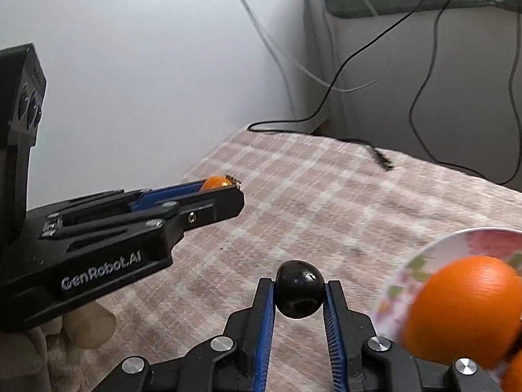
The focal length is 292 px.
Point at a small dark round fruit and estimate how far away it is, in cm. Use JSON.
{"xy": [299, 288], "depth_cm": 11.0}
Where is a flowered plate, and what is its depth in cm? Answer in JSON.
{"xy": [482, 242], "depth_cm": 17.5}
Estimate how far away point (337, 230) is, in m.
0.251
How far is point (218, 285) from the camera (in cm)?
23.5
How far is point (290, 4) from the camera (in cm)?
43.8
